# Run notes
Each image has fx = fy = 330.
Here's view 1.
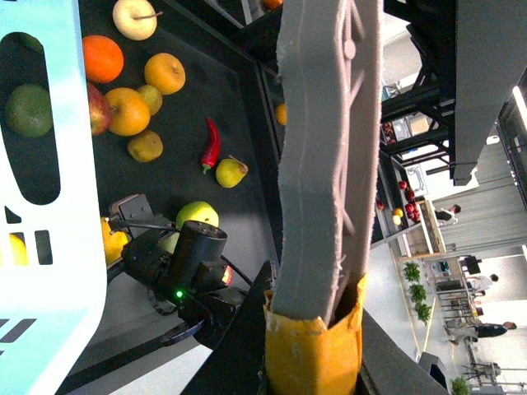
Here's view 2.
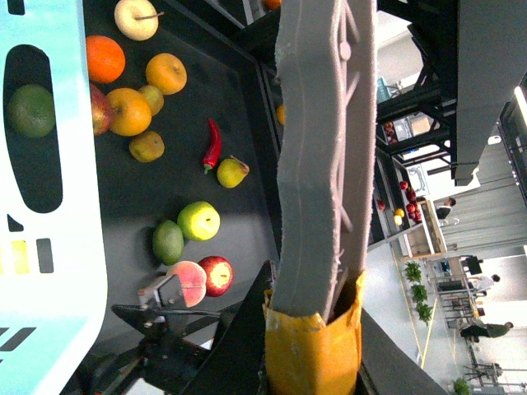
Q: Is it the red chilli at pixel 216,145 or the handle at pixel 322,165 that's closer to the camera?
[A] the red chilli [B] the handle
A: B
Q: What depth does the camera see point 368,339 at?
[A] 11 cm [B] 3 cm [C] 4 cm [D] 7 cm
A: D
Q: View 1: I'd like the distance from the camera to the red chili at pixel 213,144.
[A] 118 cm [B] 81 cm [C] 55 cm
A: B
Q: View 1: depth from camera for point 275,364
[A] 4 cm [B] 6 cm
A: B
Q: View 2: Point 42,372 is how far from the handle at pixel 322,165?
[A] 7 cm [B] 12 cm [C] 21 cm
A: C
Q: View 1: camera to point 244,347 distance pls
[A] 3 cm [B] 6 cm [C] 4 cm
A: B
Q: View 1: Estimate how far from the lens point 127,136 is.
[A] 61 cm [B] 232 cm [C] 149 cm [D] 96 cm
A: A
